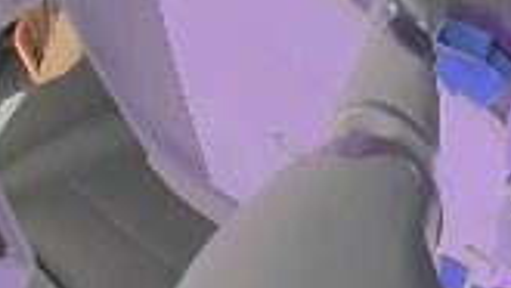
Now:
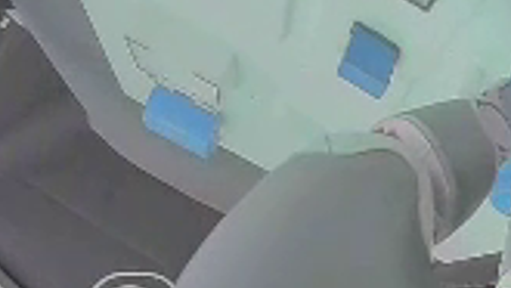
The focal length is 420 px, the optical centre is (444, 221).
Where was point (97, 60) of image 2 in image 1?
[188, 155]
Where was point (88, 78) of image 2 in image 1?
[168, 154]
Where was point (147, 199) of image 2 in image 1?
[185, 222]
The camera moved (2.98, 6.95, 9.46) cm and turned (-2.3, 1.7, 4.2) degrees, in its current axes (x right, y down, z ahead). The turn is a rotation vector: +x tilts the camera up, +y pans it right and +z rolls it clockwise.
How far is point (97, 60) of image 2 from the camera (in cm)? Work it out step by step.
In image 1: (188, 155)
Lens distortion: too large to triangulate
Estimated depth ~ 30.7 cm
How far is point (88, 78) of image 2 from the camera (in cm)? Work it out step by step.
In image 1: (168, 154)
Lens distortion: too large to triangulate
Estimated depth ~ 36.8 cm
